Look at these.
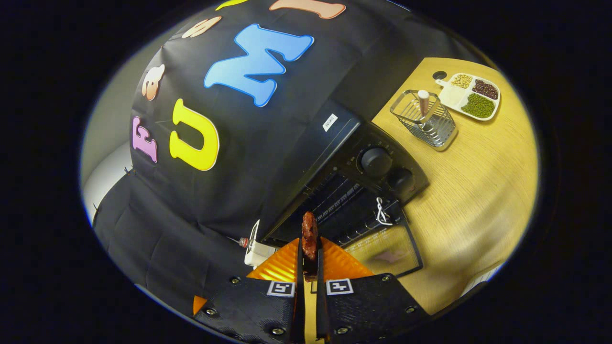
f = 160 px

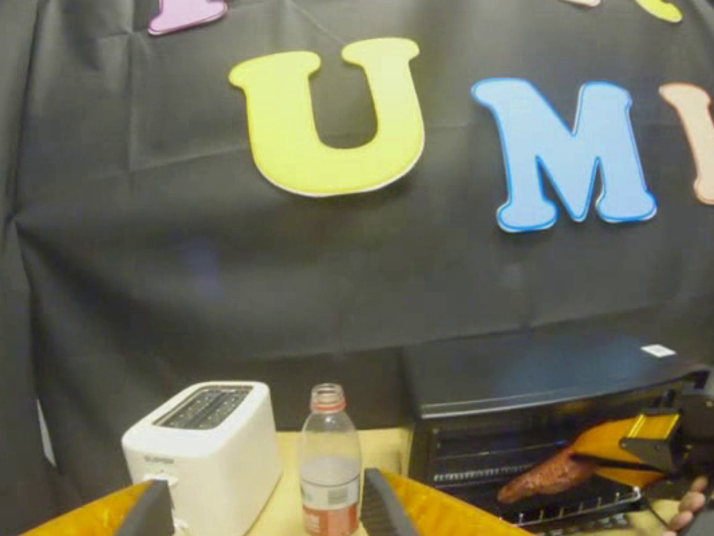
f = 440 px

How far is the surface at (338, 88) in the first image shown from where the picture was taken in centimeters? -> Close to 39.4 cm.
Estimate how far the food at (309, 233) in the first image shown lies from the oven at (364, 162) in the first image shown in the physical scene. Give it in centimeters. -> Looks like 10.5 cm.
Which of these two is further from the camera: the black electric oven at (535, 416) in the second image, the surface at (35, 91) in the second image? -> The surface at (35, 91) in the second image is farther.
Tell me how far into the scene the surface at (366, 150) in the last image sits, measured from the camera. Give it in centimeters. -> 72.2 cm, roughly.
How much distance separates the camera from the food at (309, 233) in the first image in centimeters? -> The depth is 11.9 cm.
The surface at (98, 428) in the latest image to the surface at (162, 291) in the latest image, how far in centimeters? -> 38.2 cm or so.
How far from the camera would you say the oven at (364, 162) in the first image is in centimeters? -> 16.4 cm, roughly.
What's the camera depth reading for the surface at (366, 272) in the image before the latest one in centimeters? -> Close to 7.3 cm.
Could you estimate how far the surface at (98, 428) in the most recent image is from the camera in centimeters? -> 72.1 cm or so.
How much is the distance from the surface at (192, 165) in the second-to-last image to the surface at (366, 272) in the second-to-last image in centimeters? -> Looks like 76.5 cm.
